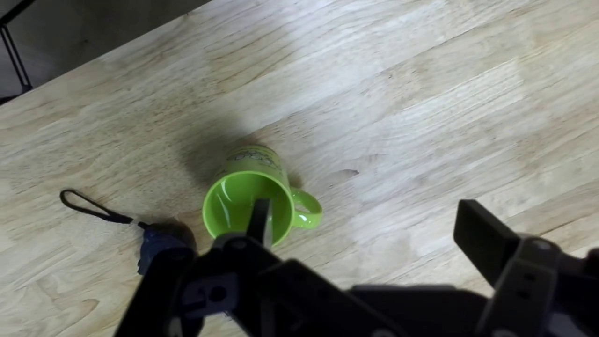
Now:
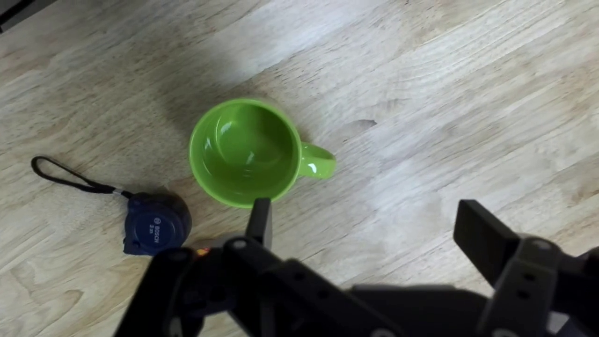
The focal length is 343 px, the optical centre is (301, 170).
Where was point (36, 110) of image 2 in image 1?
[65, 151]
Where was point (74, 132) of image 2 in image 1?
[98, 170]
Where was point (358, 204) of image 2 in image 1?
[339, 237]
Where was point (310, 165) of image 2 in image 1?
[300, 216]
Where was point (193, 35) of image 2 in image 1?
[205, 95]
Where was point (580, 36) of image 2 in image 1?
[535, 109]
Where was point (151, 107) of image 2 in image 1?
[166, 152]
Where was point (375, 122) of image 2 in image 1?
[358, 172]
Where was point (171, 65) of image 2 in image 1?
[186, 119]
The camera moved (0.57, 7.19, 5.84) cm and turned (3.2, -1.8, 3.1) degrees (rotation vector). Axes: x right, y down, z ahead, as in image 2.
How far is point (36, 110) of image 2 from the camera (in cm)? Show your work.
Same point in image 1: (65, 151)
Lens distortion: small
With the camera's turn undone = (65, 151) rotated by (-3.2, 1.8, -3.1) degrees = (81, 183)
Parallax in y = 183 - 110 = 73 px
Pixels from centre = 183 - 170 = 13 px
Depth = (focal length * move down - pixels from centre * move ahead) / parallax = (343 * 7.19 - 13 * 5.84) / 73 = (2466.17 - 75.92) / 73 = 2390.25 / 73 = 32.7 cm
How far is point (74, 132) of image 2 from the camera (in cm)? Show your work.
Same point in image 1: (98, 170)
Lens distortion: small
With the camera's turn undone = (98, 170) rotated by (-3.2, 1.8, -3.1) degrees = (113, 200)
Parallax in y = 200 - 132 = 68 px
Pixels from centre = 200 - 170 = 30 px
Depth = (focal length * move down - pixels from centre * move ahead) / parallax = (343 * 7.19 - 30 * 5.84) / 68 = (2466.17 - 175.2) / 68 = 2290.97 / 68 = 33.7 cm
